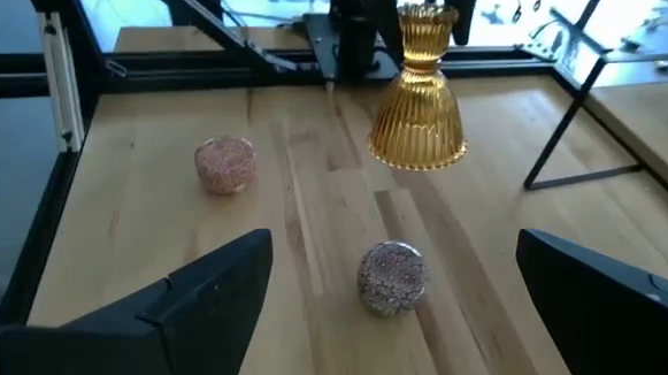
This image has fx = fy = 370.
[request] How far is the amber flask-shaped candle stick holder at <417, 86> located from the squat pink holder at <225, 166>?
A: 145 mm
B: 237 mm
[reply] B: 237 mm
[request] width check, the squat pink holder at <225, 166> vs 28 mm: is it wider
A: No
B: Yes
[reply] B: Yes
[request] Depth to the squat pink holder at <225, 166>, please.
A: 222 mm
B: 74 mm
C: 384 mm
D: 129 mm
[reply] C: 384 mm
